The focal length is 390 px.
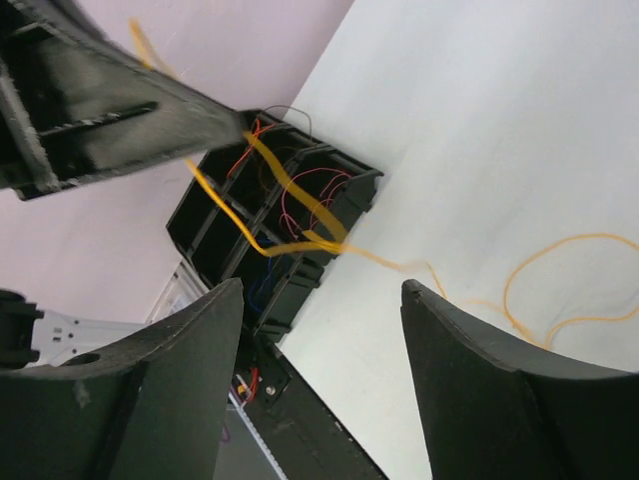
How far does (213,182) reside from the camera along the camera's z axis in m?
0.74

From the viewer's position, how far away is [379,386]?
0.53m

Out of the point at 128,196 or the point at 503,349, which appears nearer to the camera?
the point at 503,349

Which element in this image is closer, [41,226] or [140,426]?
[140,426]

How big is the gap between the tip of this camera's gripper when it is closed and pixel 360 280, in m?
0.45

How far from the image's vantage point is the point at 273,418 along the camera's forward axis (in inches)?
24.20

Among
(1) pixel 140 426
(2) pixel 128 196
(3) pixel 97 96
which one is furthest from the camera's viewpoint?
(2) pixel 128 196

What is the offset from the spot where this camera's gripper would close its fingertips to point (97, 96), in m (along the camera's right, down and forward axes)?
(-0.094, -0.078, 0.013)

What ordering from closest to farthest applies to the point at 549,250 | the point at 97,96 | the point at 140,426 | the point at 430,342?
the point at 140,426 → the point at 430,342 → the point at 97,96 → the point at 549,250

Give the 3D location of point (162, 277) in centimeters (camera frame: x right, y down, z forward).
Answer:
(-36.2, 7.9, 87.1)

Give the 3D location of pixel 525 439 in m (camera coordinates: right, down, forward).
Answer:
(0.032, 0.031, 0.060)

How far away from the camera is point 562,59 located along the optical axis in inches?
19.70

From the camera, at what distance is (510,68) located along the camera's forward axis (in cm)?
53.9

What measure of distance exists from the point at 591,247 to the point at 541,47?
0.28 meters

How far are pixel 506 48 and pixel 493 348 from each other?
23.56 inches

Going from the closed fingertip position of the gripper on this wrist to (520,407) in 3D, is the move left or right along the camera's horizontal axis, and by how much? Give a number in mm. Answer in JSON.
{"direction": "right", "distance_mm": 31}

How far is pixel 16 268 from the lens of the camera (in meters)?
0.67

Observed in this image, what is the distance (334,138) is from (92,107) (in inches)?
22.22

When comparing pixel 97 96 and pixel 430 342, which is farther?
pixel 97 96

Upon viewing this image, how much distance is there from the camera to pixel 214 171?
798 mm

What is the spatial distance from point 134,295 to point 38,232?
23.7 cm

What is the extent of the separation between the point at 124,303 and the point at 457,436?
0.89 metres

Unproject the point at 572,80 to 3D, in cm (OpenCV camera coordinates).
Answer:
(31.3, -20.3, 48.6)

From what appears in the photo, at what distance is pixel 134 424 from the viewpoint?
6.7 cm

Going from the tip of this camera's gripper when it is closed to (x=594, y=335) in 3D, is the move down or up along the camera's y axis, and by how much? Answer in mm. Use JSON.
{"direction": "down", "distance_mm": 81}

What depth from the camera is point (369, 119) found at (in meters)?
0.67

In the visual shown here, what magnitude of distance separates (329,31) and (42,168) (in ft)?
2.63
